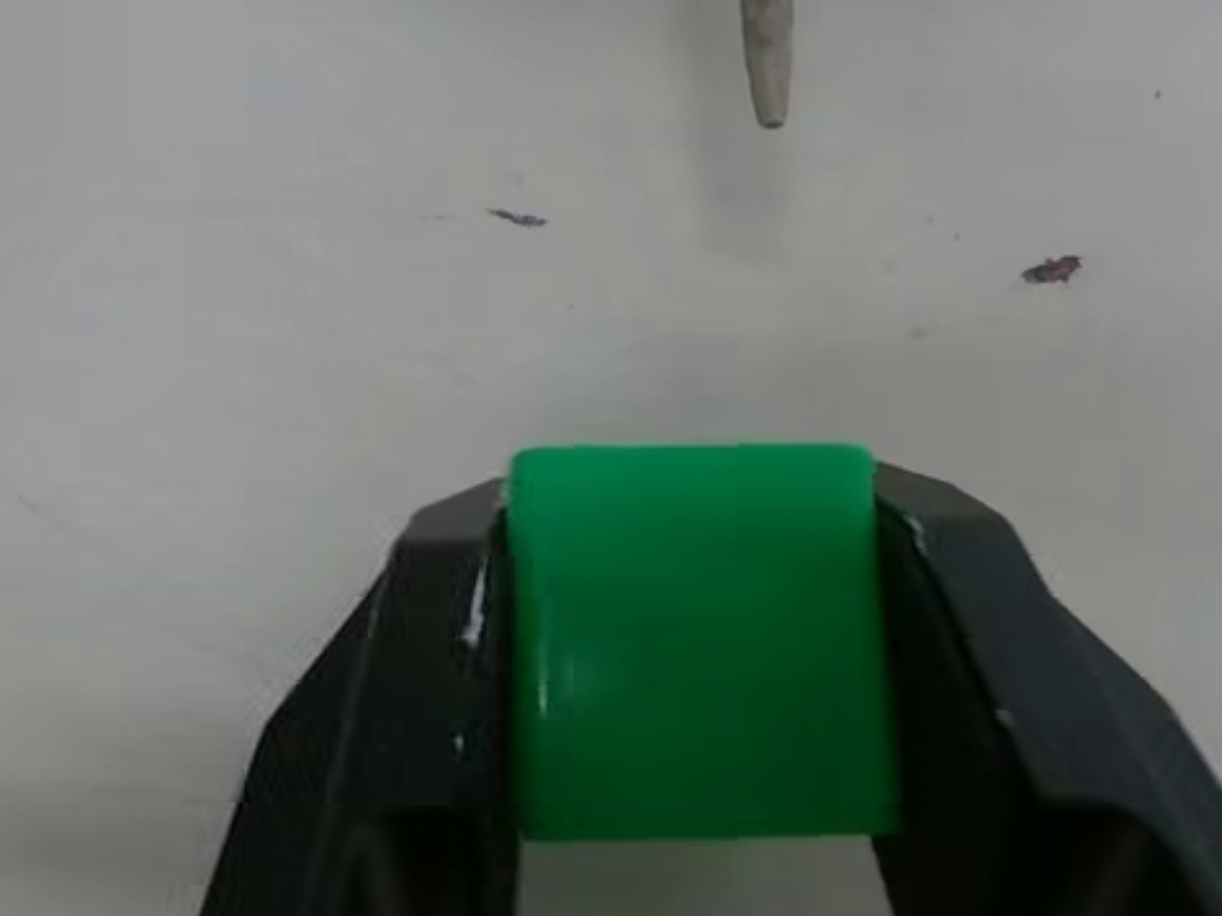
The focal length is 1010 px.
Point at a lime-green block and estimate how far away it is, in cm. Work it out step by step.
Pixel: (703, 670)
Edge pixels: (696, 449), (708, 837)
Size in the image = √((708 - 696)² + (837 - 449)²) = 388 px
True size ≈ 2.8 cm
Depth = focal length · true size / size in the image = 1010 · 2.8 / 388 = 7.3 cm
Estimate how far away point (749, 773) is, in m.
0.072
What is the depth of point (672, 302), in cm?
10.7
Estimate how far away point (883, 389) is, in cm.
10.5
